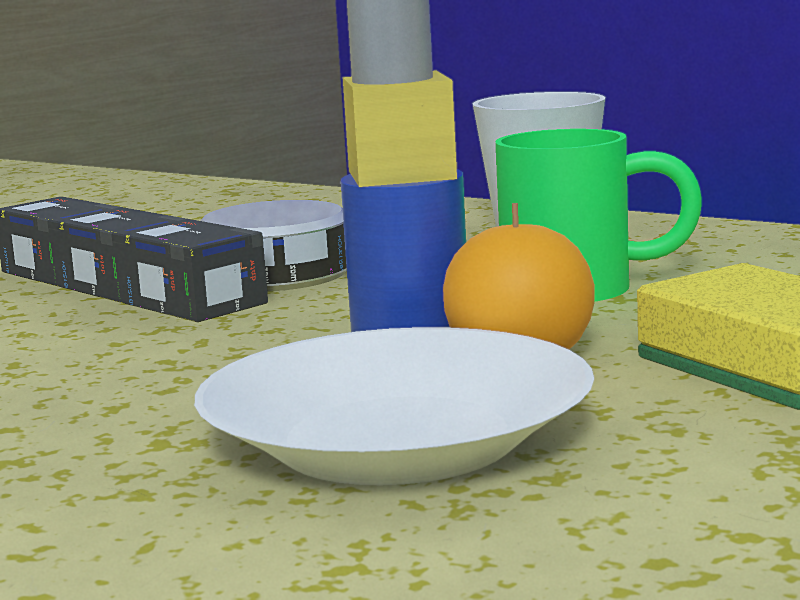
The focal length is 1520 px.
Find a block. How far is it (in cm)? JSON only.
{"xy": [400, 131], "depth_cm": 66.2}
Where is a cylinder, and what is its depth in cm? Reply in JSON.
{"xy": [400, 250], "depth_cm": 66.7}
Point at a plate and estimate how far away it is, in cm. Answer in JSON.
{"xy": [394, 401], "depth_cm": 60.7}
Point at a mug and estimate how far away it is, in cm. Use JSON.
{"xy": [589, 196], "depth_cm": 74.1}
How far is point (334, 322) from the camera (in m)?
0.745
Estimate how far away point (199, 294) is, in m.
0.757
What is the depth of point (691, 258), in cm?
83.1
